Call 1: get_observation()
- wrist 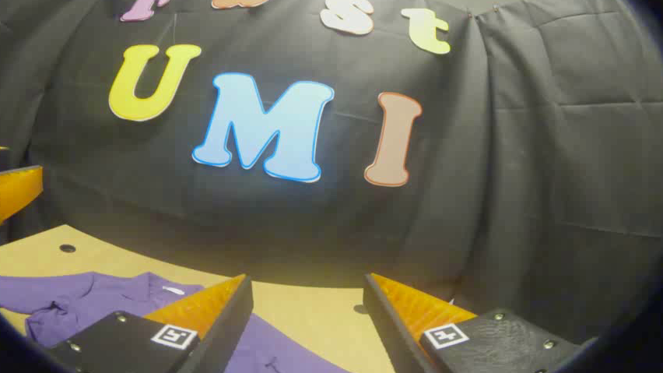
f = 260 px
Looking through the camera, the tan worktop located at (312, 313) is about 55.4 cm away.
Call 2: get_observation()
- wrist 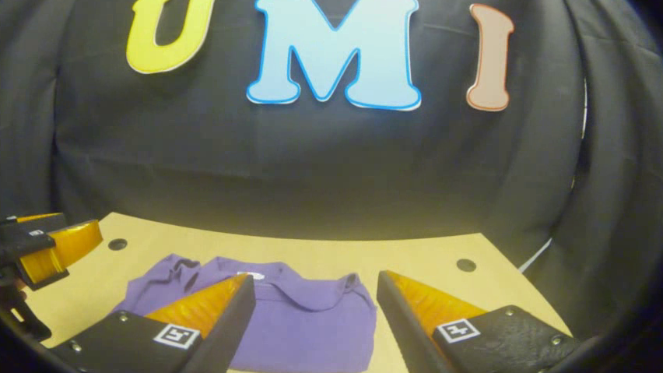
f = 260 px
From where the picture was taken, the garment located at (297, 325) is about 34.1 cm away.
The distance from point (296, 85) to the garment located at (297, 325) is 48.9 cm.
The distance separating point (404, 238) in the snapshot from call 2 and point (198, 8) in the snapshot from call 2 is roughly 83.0 cm.
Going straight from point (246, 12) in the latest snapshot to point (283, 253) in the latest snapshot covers 61.7 cm.
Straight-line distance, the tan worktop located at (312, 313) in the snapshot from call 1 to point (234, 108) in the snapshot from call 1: 63.9 cm.
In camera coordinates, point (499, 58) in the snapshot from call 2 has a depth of 42.7 cm.
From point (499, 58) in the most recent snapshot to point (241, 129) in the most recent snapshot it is 64.8 cm.
